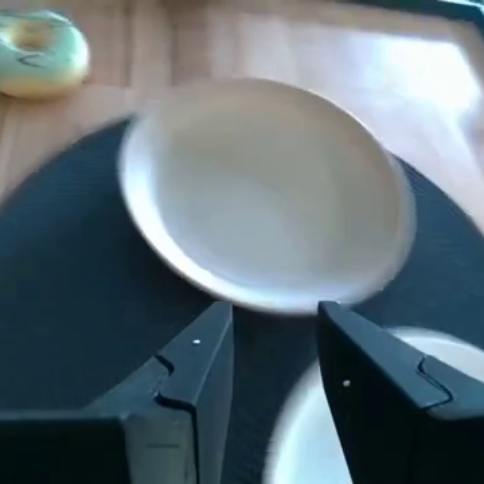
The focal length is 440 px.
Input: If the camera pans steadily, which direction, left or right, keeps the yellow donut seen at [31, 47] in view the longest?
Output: Left.
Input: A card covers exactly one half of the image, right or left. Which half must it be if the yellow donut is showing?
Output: Right.
